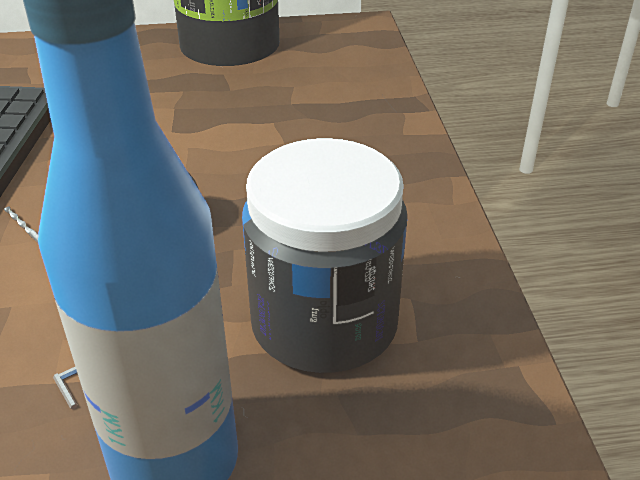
Q1. Figure out whether the spot at (179, 468) or the bottle at pixel (130, 254) is nearer the camera.
Options: the bottle at pixel (130, 254) | the spot at (179, 468)
A1. the bottle at pixel (130, 254)

Q2. How far does the jar at pixel (324, 253) lie from the point of view of this shot?
Options: 17.7 centimetres | 35.0 centimetres
A2. 35.0 centimetres

Q3. Between the spot at (251, 178) and the spot at (498, 258), which is nearer the lens?
Options: the spot at (498, 258) | the spot at (251, 178)
A3. the spot at (251, 178)

Q4. Give the 3D distance separating the jar at pixel (324, 253) and the bottle at pixel (130, 254).
Options: 11.7 centimetres | 48.4 centimetres | 98.6 centimetres | 23.7 centimetres
A4. 11.7 centimetres

